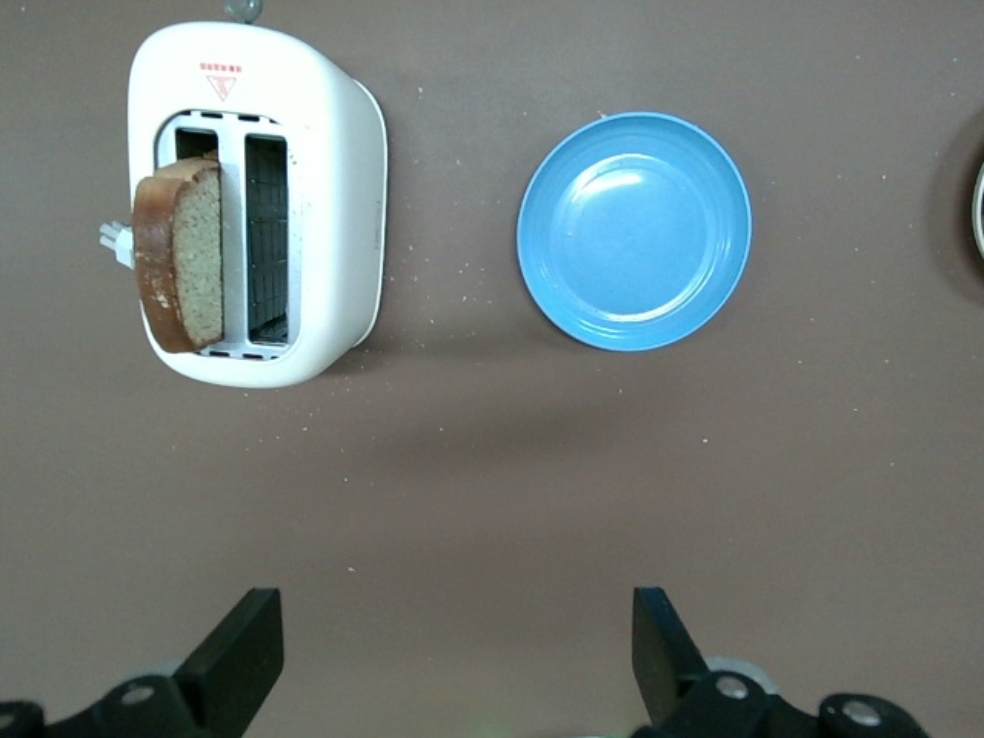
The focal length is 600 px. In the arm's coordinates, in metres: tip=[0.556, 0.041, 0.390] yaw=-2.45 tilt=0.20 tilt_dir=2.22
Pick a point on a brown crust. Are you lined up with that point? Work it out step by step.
Brown crust: at (162, 191)
Spot straight below the gripper: (489, 318)
Gap right in the image ≈ -0.163 m
Gap up in the image ≈ 0.113 m
Image right, in the arm's axes = (cos(yaw), sin(yaw)) = (cos(-2.45), sin(-2.45)) = (-0.770, -0.638)
Image up, in the arm's axes = (-sin(yaw), cos(yaw)) = (0.638, -0.770)
Move = gap right * image right + gap up * image up = -0.163 * (-0.770, -0.638) + 0.113 * (0.638, -0.770) = (0.198, 0.017) m
Goal = tip + move = (0.556, 0.041) + (0.198, 0.017) = (0.754, 0.058) m
Distance to move = sqrt(0.198^2 + 0.017^2) = 0.199 m
Lined up (within 0.02 m)? 0.199 >= 0.02, so no
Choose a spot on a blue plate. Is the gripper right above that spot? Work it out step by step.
Blue plate: at (634, 234)
Spot straight below the gripper: (489, 318)
Gap right in the image ≈ 0.129 m
Gap up in the image ≈ 0.074 m
Image right, in the arm's axes = (cos(yaw), sin(yaw)) = (cos(-2.45), sin(-2.45)) = (-0.770, -0.638)
Image up, in the arm's axes = (-sin(yaw), cos(yaw)) = (0.638, -0.770)
Move = gap right * image right + gap up * image up = 0.129 * (-0.770, -0.638) + 0.074 * (0.638, -0.770) = (-0.052, -0.139) m
Goal = tip + move = (0.556, 0.041) + (-0.052, -0.139) = (0.504, -0.098) m
Distance to move = sqrt((-0.052)^2 + (-0.139)^2) = 0.148 m
Lined up (within 0.02 m)? 0.148 >= 0.02, so no
